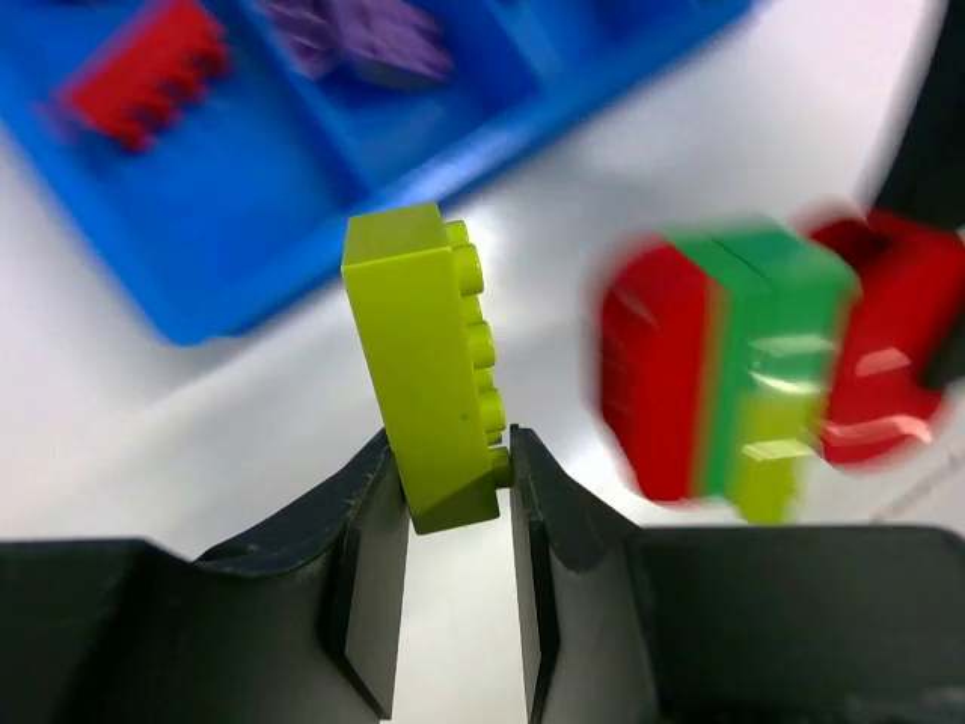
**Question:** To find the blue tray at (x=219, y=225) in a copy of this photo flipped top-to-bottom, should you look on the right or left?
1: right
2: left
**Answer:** 2

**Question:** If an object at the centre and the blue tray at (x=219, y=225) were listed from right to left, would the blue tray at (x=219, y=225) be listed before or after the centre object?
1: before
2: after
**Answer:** 2

